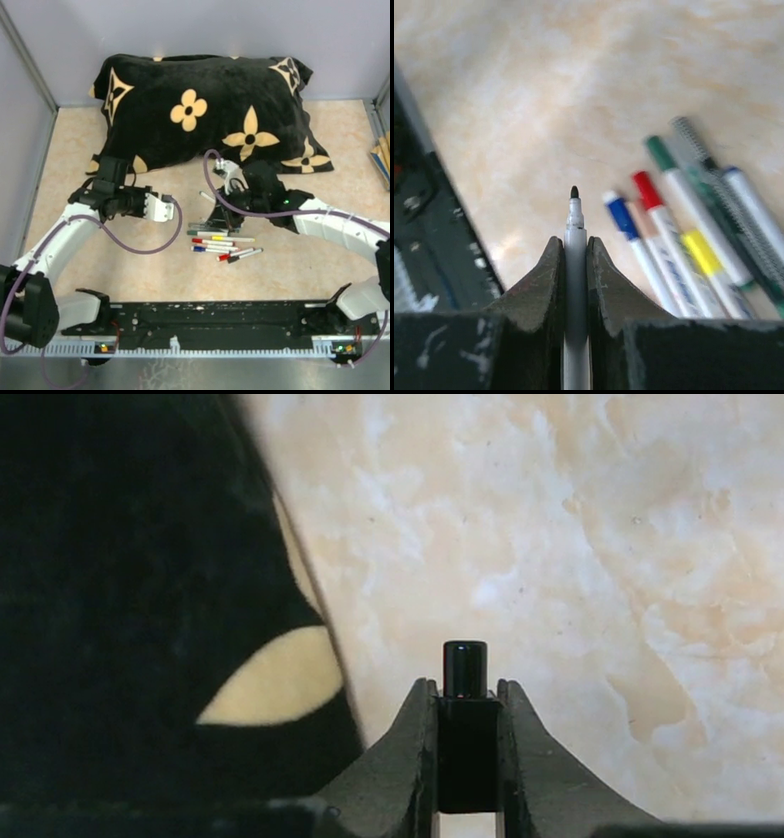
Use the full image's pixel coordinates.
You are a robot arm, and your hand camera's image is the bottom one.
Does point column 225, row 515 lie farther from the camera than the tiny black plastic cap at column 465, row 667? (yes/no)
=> Yes
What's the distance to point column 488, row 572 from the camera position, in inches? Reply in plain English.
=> Relative to the camera, point column 488, row 572 sits at a depth of 10.0 in.
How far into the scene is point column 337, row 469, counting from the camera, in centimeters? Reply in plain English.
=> The depth of point column 337, row 469 is 28.9 cm.
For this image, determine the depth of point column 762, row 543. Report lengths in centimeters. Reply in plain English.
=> The depth of point column 762, row 543 is 18.4 cm.
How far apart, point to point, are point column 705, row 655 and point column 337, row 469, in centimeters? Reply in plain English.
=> The Euclidean distance from point column 705, row 655 to point column 337, row 469 measures 17.9 cm.
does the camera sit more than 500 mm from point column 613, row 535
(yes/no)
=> No
